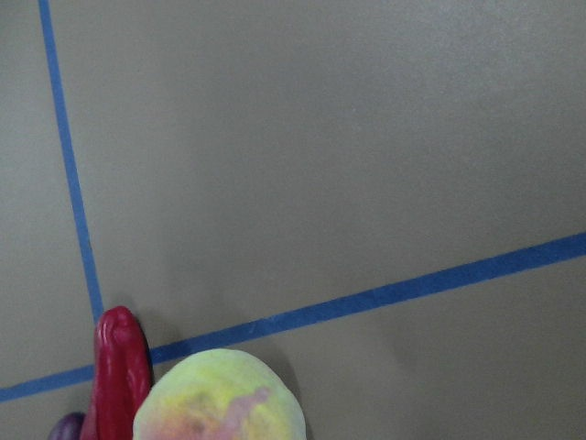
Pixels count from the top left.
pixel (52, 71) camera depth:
32 centimeters
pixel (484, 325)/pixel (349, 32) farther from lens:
Pixel (349, 32)
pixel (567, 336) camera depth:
19 centimeters
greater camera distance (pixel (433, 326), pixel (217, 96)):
Pixel (217, 96)
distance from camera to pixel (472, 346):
20 centimeters
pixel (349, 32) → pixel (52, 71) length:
23 centimeters
